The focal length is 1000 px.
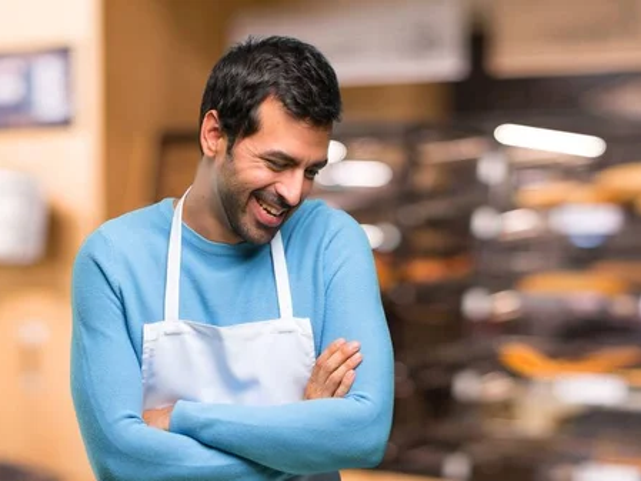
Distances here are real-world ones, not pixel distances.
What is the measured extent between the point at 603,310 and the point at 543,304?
271 mm

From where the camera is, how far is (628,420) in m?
4.54

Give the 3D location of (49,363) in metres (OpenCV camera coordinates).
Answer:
(-1.23, 0.56, 4.52)

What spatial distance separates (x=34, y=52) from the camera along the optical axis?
4385 millimetres

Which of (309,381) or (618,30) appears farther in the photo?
(618,30)

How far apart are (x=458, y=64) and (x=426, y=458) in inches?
74.7

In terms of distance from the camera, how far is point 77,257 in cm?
151

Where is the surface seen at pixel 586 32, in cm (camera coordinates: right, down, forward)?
(119, -93, 448)

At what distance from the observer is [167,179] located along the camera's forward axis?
15.8ft

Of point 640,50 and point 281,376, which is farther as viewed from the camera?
point 640,50

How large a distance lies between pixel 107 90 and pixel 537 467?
254 cm

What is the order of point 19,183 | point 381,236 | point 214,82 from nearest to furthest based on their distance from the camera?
point 214,82 < point 19,183 < point 381,236

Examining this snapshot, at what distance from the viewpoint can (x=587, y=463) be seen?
14.2ft

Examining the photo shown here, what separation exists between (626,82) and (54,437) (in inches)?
154

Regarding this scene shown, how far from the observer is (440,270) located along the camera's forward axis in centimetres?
525

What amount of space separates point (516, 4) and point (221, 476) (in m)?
3.73

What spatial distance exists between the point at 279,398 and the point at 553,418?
353 cm

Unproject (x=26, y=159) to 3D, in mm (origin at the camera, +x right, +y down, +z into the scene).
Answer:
(-1323, -366, 4482)

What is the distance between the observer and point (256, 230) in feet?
4.70

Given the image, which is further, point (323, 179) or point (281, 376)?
point (323, 179)

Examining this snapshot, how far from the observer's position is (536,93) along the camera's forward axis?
21.6 feet

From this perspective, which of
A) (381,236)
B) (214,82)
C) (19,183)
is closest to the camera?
(214,82)

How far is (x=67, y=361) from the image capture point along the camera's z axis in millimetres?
4391
